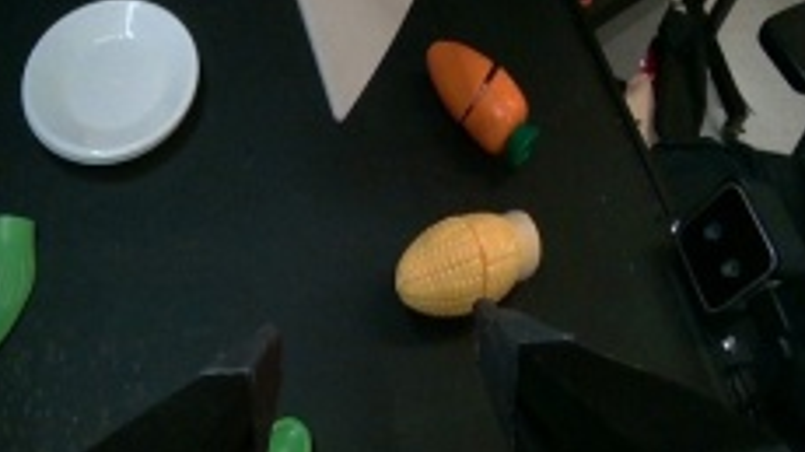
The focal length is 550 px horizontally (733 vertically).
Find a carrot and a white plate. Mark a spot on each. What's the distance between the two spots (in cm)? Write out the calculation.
Carrot: pixel (481, 96), depth ≈ 33.5 cm
White plate: pixel (110, 78), depth ≈ 33.9 cm
Offset in the image plane ≈ 22.9 cm
Depth offset = 33.9 - 33.5 = 0.4 cm
Straight-line distance = sqrt(offset in the image plane^2 + depth offset^2) = sqrt(22.9^2 + 0.4^2) = 22.9 cm
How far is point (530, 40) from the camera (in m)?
0.408
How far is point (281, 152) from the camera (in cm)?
33.7
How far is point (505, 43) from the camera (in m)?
0.402
